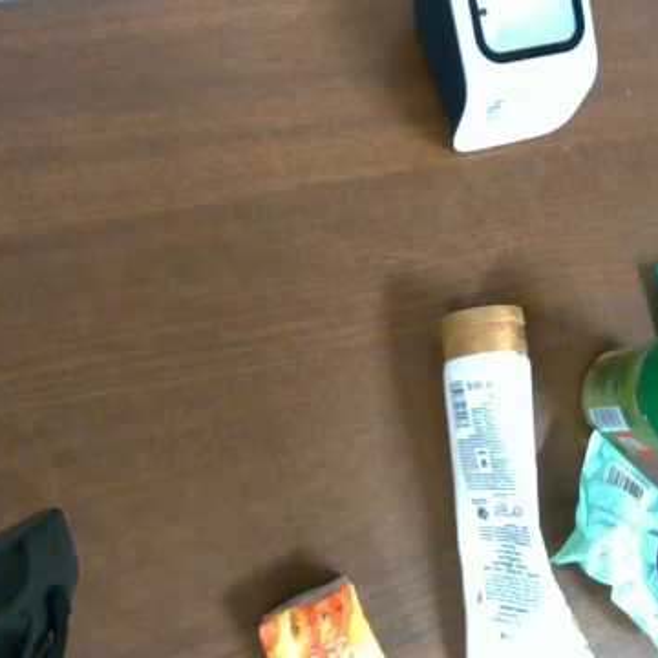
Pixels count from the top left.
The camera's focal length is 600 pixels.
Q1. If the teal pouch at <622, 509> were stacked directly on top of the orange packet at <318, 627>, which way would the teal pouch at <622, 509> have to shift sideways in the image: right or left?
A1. left

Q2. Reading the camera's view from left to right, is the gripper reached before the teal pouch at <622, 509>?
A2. yes

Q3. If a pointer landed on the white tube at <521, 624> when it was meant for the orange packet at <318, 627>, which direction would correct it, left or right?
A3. left

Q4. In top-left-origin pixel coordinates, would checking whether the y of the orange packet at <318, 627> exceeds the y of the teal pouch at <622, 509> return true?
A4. yes

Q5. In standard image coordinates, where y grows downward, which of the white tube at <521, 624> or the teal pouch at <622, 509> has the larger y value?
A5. the white tube

